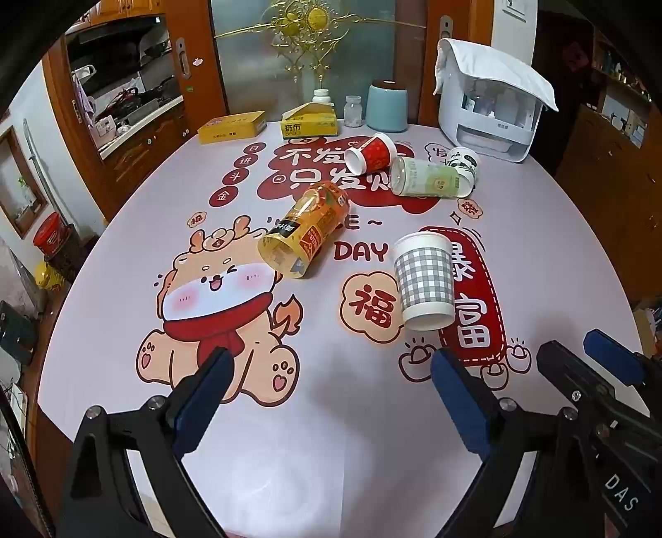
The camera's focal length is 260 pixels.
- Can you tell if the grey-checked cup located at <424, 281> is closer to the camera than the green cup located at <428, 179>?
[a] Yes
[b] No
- [a]
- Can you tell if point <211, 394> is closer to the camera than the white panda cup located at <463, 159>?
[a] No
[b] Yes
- [b]
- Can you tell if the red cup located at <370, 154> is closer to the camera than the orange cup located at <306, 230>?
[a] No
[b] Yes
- [a]
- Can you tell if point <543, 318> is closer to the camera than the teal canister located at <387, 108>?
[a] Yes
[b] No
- [a]
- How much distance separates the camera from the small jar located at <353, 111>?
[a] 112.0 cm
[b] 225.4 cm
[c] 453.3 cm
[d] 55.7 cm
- [d]
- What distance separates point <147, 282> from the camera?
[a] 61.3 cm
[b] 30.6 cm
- [b]
